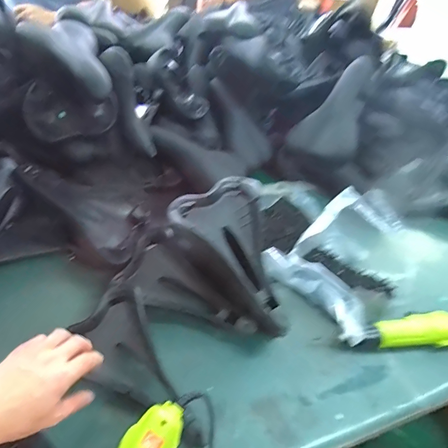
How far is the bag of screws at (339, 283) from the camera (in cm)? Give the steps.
Endpoints: (302, 232), (381, 338)
Physical size ~ 24.6 cm
Size in the image = sqrt((381 - 302)**2 + (338 - 232)**2) = 132 px
Focal length ~ 350 px
Depth = focal length * physical size / size in the image = 350 * 24.6 / 132 = 65.2 cm
